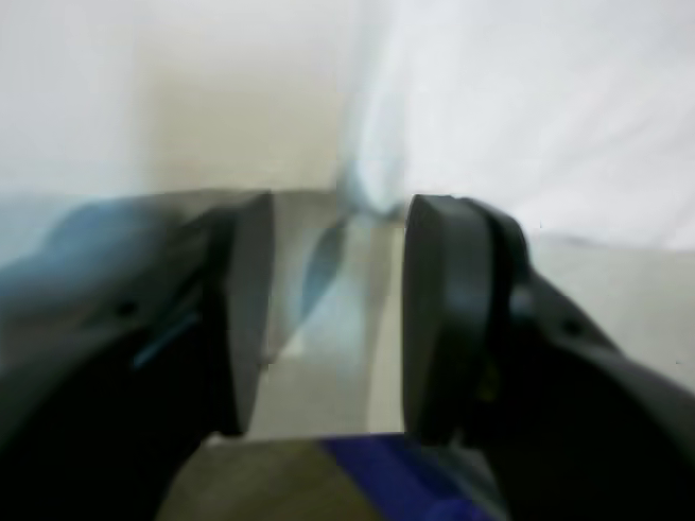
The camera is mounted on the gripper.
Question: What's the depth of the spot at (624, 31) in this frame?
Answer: 17.9 centimeters

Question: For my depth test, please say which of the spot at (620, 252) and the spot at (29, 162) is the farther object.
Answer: the spot at (620, 252)

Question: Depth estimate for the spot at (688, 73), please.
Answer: 20.4 centimeters

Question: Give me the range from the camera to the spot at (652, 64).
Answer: 19.1 centimeters

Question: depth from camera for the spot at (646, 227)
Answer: 21.9 centimeters

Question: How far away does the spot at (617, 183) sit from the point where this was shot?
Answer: 20.0 centimeters

